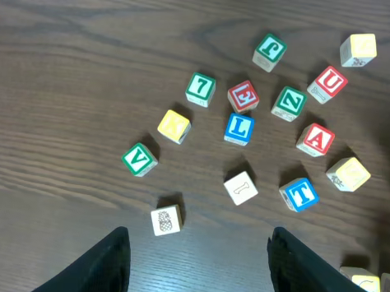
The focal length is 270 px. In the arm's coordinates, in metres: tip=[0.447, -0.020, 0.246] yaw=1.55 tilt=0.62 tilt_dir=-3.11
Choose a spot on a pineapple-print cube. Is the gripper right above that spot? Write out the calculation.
Pineapple-print cube: pixel (167, 220)
Going straight down, the gripper lands at: (203, 206)
Offset right in the image: about -0.041 m
Offset up in the image: about -0.016 m
Image right, in the arm's axes = (cos(yaw), sin(yaw)) = (cos(1.55), sin(1.55)) = (0.021, 1.000)
Image up, in the arm's axes = (-sin(yaw), cos(yaw)) = (-1.000, 0.021)
Move = offset right * image right + offset up * image up = -0.041 * (0.021, 1.000) + (-0.016) * (-1.000, 0.021) = (0.015, -0.041) m
Target = tip + move = (0.447, -0.020) + (0.015, -0.041) = (0.462, -0.061) m
Distance to move = sqrt(0.015^2 + (-0.041)^2) = 0.044 m
Lined up (within 0.02 m)? 0.044 >= 0.02, so no
